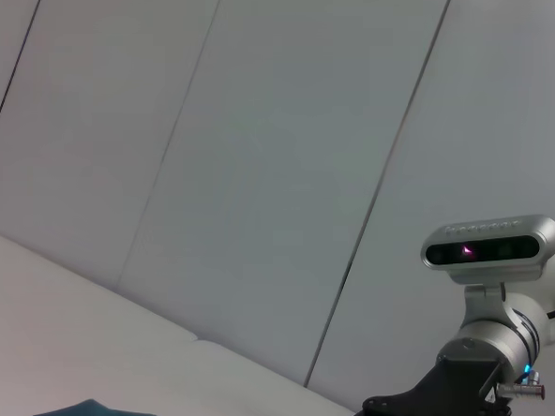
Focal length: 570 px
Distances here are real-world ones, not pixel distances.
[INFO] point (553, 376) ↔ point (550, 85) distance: 0.40 meters
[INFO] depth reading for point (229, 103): 0.99 meters
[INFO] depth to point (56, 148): 1.10 meters
